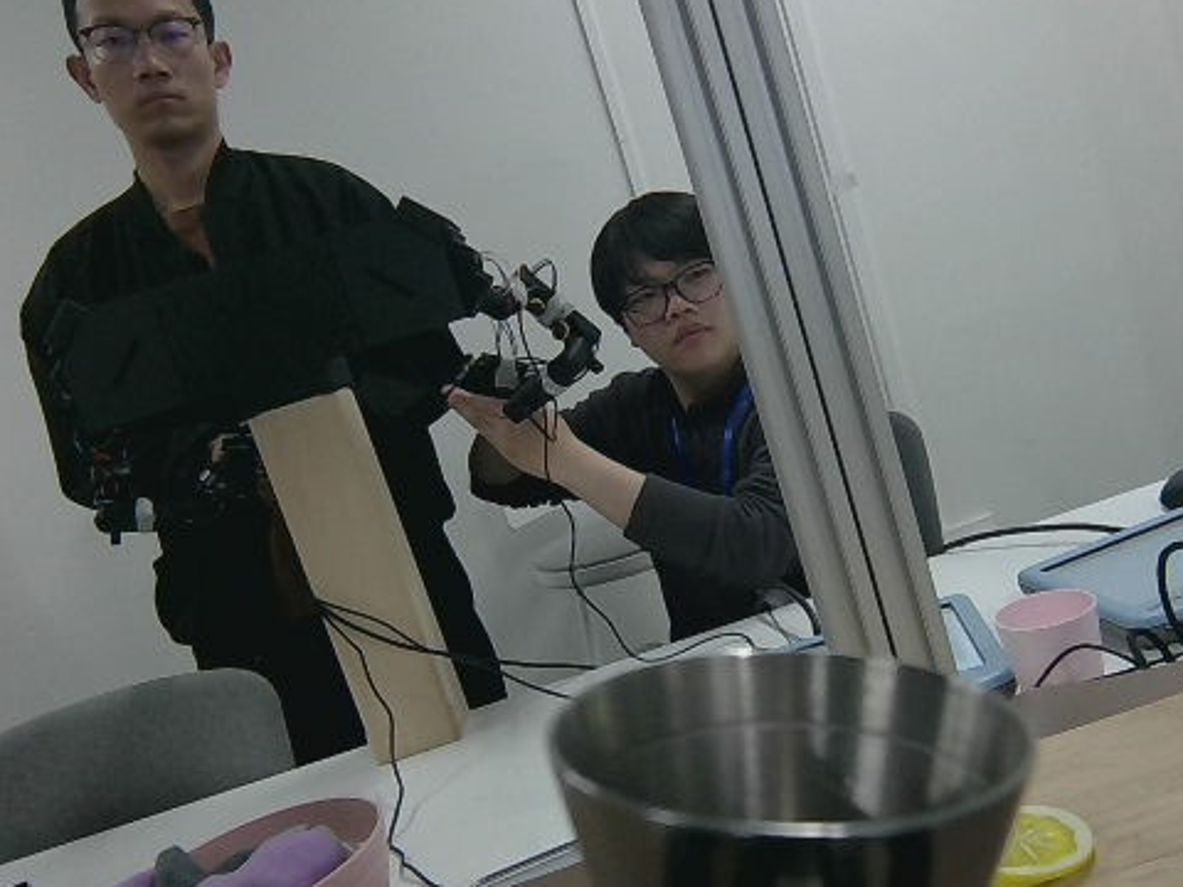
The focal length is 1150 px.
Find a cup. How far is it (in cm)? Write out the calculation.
Position in the image: (1043, 622)
Edges: (1005, 644), (1097, 631)
Size in pixels = sqrt((1097 - 1005)^2 + (644 - 631)^2) = 93 px
Physical size ≈ 6.6 cm
Distance from the camera = focal length * physical size / size in pixels = 1150 * 6.6 / 93 = 81.6 cm
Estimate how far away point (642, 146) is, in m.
2.41
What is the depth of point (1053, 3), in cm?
248.1
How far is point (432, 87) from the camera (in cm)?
234.7
